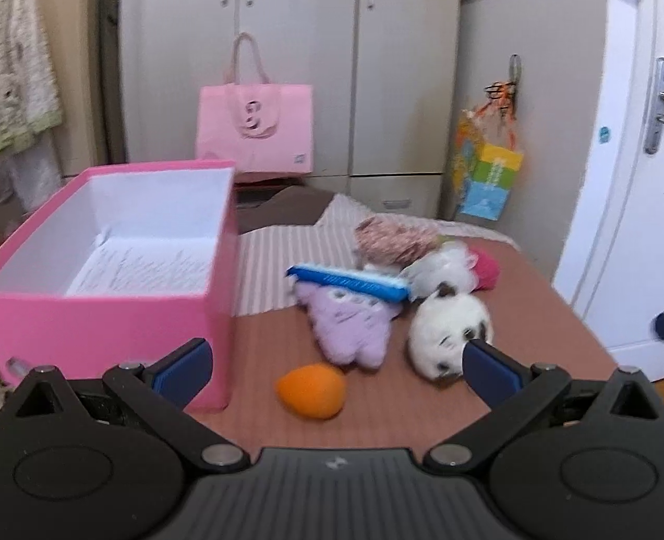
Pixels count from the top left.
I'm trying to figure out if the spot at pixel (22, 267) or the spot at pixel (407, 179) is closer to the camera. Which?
spot at pixel (22, 267)
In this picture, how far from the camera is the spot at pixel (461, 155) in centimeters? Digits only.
98.8
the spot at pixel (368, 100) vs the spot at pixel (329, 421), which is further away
spot at pixel (368, 100)
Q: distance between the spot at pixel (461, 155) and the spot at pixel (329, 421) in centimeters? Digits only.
90.2
